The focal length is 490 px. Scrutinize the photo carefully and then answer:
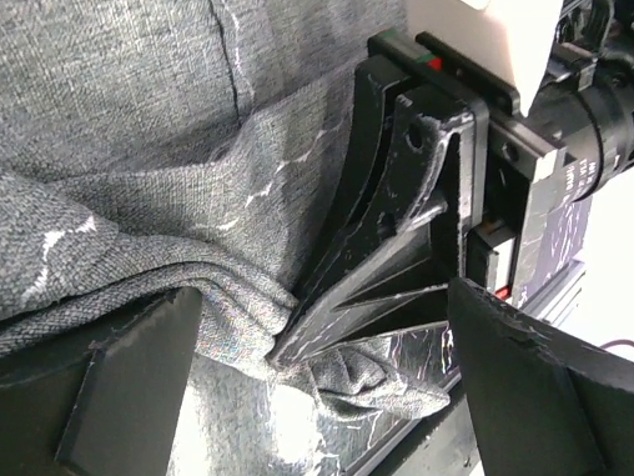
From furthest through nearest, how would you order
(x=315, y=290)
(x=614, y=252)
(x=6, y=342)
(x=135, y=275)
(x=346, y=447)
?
(x=614, y=252) → (x=346, y=447) → (x=315, y=290) → (x=135, y=275) → (x=6, y=342)

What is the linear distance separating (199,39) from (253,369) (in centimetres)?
12.3

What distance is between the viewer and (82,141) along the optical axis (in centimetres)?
13.3

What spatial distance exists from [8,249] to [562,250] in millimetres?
638

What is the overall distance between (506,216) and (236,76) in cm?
10.4

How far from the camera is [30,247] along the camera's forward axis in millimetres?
99

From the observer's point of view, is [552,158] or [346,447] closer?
[552,158]

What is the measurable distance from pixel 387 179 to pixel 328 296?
50mm

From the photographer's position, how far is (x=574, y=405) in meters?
0.075

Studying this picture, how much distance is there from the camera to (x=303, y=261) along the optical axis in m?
0.196

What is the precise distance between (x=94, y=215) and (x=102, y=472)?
5.3 cm

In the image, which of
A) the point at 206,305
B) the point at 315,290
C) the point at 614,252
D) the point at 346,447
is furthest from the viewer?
the point at 614,252

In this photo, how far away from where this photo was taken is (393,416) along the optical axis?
338 mm

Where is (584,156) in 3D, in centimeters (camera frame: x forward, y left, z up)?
(16.4, -9.3, 2.8)

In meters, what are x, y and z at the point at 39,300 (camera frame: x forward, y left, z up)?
(0.101, 0.057, -0.013)

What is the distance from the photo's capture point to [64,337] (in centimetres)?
9.7

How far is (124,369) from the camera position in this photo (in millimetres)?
94

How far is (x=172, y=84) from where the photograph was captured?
0.150m

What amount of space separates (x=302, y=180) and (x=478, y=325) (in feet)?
0.295

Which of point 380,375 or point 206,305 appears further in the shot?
point 380,375

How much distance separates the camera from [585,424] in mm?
72

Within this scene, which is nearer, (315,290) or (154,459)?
(154,459)

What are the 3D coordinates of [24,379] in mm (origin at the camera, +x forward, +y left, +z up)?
(70, 41, -20)
